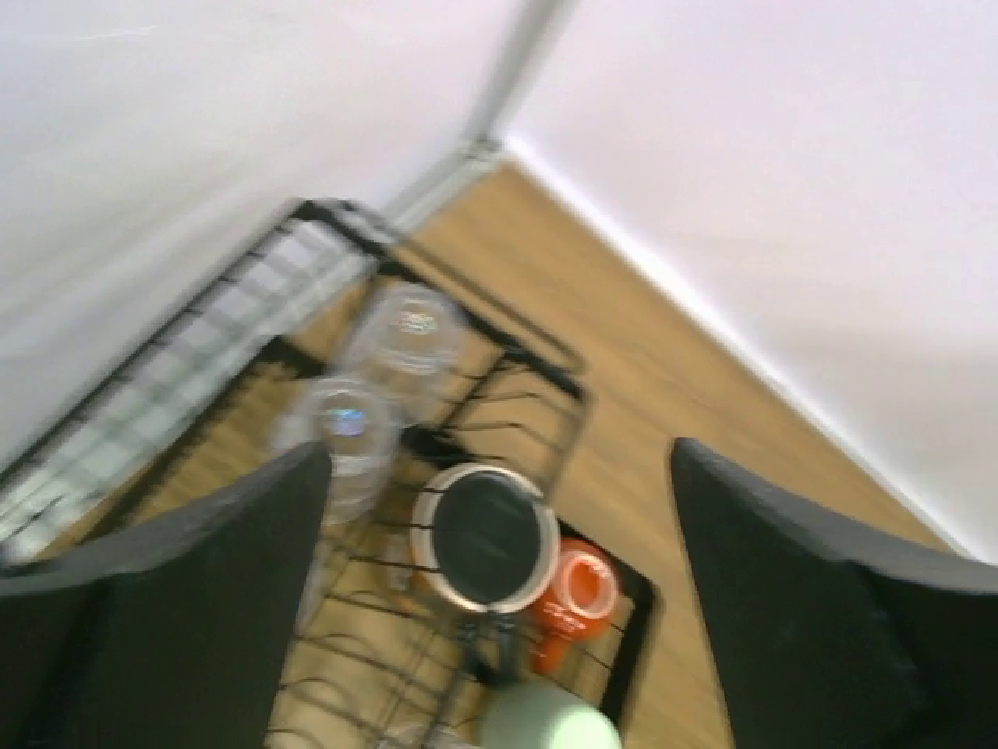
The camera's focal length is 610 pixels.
Looking at the fingertips, which is closer: the orange-red cup at <577, 604> or the mint-green cup at <532, 717>?
a. the mint-green cup b. the orange-red cup
a

